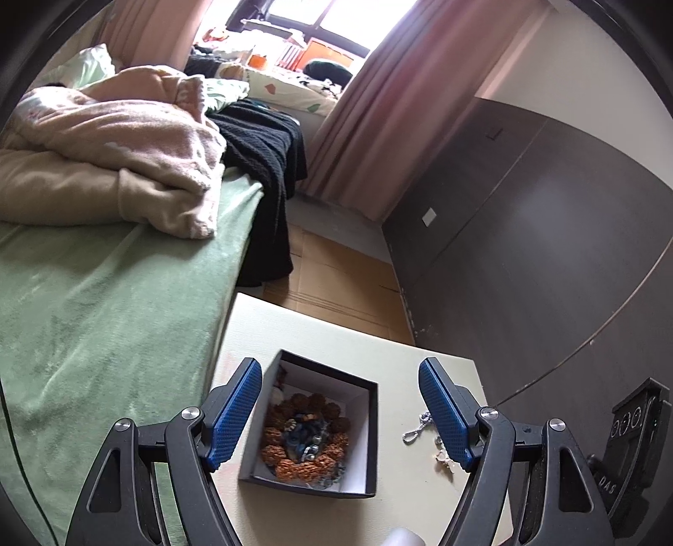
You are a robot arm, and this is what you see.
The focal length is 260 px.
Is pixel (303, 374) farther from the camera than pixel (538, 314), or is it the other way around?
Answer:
pixel (538, 314)
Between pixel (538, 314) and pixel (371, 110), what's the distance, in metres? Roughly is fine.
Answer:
1.24
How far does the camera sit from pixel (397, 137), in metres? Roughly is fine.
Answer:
1.27
